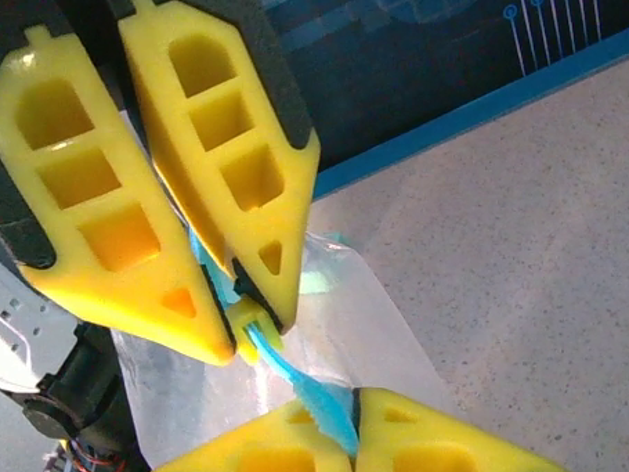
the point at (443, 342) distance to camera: 48 centimetres.
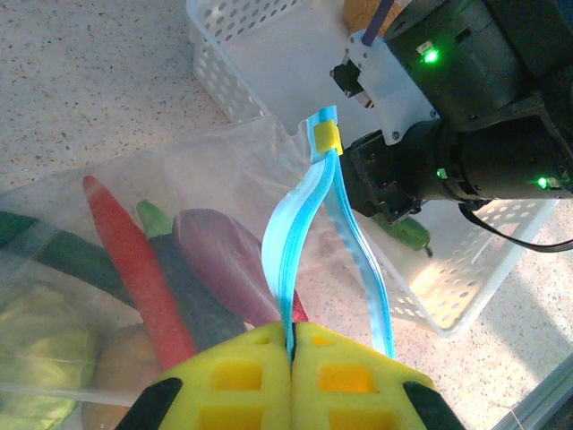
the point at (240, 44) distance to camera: 35 centimetres.
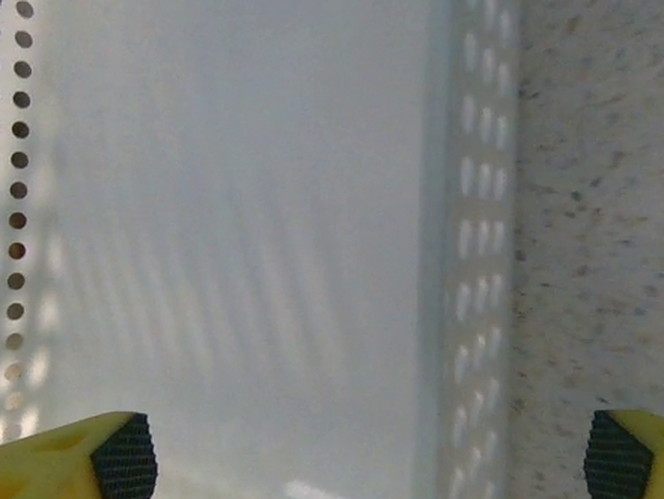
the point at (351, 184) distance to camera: 21 centimetres.
